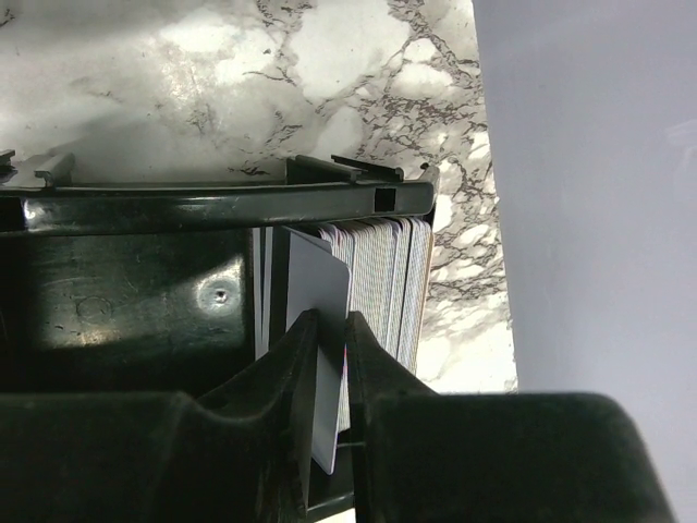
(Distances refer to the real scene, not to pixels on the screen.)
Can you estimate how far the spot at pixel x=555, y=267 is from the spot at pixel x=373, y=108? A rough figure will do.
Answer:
about 17 centimetres
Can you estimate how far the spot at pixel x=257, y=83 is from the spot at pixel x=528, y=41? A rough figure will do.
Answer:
about 15 centimetres
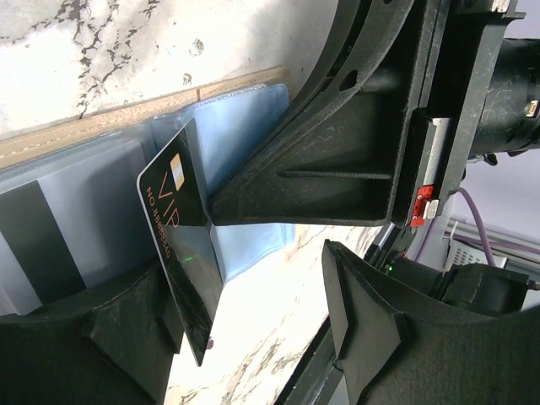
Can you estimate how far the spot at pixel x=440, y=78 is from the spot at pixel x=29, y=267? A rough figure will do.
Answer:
about 16 centimetres
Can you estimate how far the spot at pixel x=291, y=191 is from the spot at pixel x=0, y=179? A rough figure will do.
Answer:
about 10 centimetres
